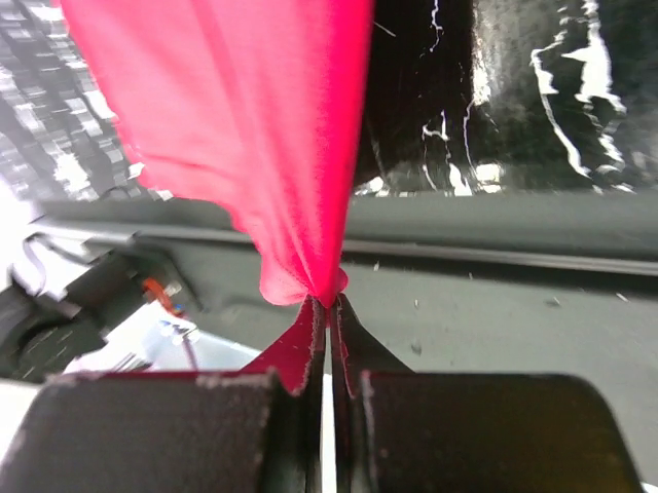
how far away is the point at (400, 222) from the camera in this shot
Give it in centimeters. 18.9 centimeters
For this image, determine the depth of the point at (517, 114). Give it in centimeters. 13.2 centimeters
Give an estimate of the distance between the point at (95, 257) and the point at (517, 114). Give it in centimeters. 50.2 centimeters
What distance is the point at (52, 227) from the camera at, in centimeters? 53.3 centimeters
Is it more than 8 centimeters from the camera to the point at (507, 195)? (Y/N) Y
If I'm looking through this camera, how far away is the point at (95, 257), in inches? 19.2 inches
